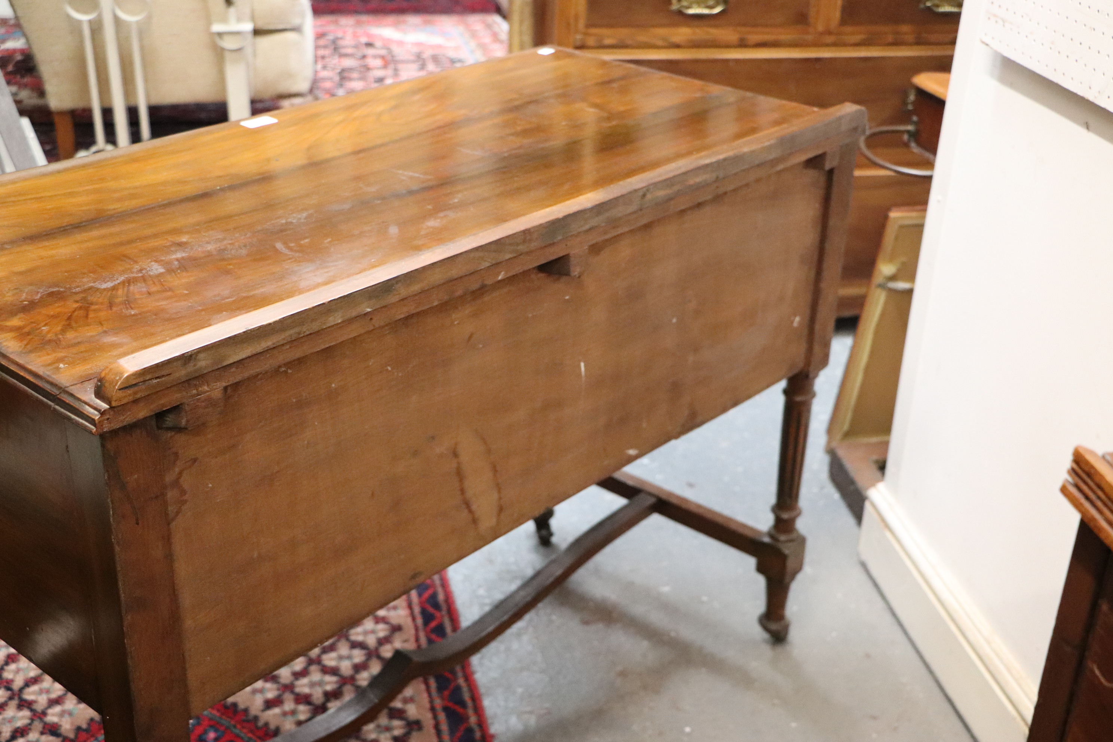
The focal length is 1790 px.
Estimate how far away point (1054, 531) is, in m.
2.134
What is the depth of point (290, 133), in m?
2.053
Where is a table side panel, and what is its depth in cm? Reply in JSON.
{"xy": [474, 423], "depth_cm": 180.9}
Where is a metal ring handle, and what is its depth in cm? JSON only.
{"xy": [891, 165], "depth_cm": 290.9}
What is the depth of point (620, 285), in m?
1.924
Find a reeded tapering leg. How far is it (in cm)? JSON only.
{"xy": [787, 503], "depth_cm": 236.5}
